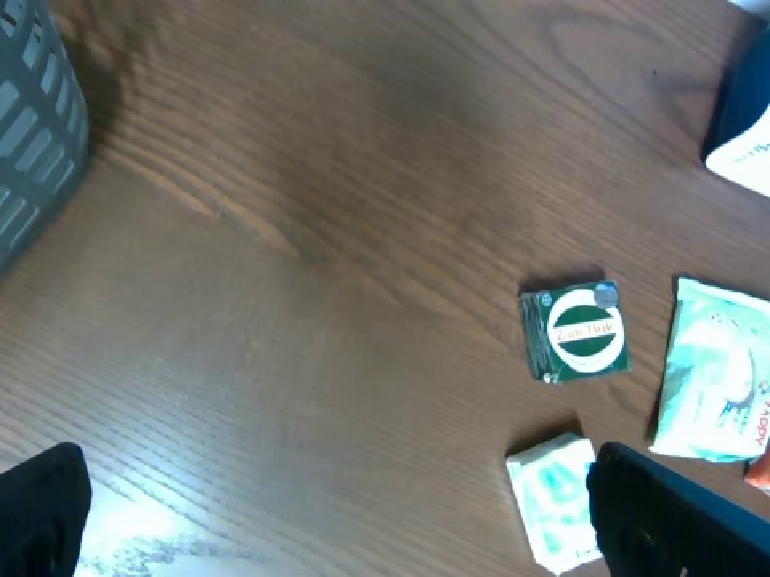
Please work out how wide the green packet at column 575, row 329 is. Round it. Approximately 0.06 m.
